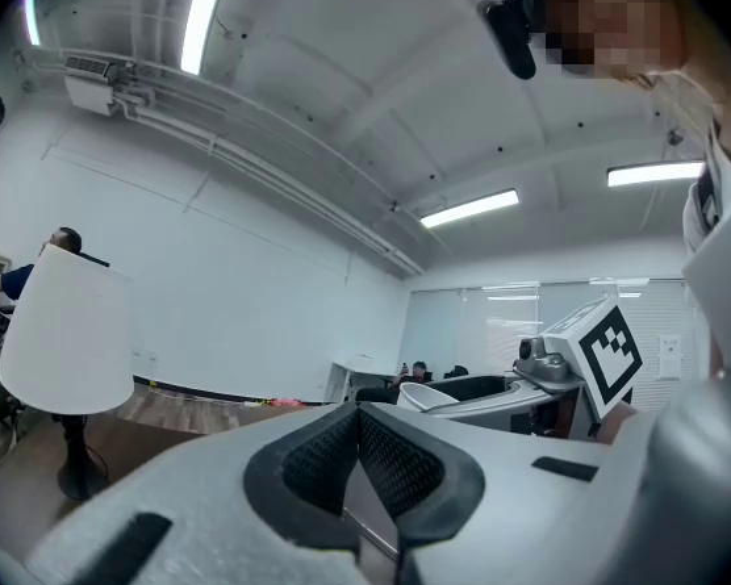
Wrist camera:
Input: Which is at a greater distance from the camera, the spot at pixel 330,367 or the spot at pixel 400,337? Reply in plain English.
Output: The farther one is the spot at pixel 400,337.
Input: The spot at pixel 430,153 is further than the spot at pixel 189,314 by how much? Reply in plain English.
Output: Depth difference is 0.67 m.
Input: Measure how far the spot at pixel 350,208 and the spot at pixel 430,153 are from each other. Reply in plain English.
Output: Just about 1.48 m.
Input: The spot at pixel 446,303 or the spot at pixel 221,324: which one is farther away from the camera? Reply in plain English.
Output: The spot at pixel 446,303 is more distant.
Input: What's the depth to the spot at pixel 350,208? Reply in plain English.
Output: Roughly 3.18 m.
